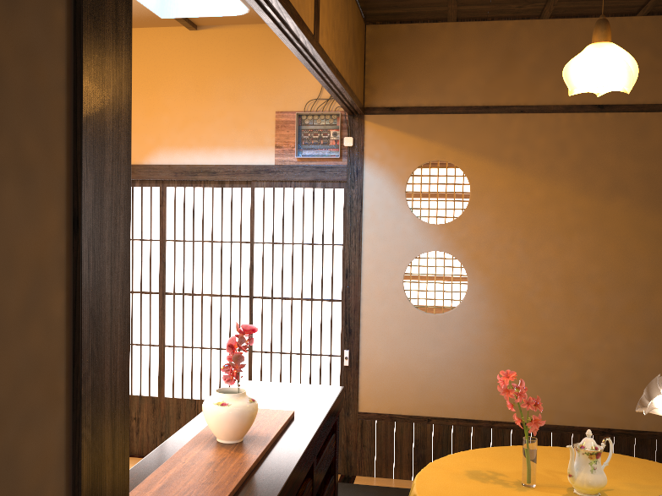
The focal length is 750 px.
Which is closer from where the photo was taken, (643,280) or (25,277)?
(25,277)

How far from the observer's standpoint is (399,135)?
16.4ft

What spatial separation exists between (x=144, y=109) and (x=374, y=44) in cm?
166

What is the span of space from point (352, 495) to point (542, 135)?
2.58 metres

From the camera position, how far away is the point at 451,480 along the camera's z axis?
10.0 feet

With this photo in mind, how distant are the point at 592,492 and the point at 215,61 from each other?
11.9 feet

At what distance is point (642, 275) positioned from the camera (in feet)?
15.7

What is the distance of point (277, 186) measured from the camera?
513 centimetres

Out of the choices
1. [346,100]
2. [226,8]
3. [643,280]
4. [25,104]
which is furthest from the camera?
[643,280]

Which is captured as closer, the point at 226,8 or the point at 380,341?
the point at 226,8

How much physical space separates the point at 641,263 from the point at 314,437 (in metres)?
2.96

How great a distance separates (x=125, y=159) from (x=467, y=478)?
231 cm

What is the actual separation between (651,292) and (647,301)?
2.3 inches

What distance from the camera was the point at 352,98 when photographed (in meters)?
4.38

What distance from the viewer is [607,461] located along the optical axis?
9.80ft

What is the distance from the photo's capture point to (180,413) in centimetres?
533

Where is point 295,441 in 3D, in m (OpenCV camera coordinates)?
(-0.12, 0.67, 2.60)

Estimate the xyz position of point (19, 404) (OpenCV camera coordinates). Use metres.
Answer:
(-0.42, 0.21, 0.99)

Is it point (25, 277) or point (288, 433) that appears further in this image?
point (288, 433)

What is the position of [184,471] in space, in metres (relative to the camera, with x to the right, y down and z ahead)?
(-0.43, 0.66, 2.20)

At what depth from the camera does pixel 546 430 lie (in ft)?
16.1

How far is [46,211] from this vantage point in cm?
104

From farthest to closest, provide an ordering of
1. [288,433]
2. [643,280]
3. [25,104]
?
[643,280] > [288,433] > [25,104]
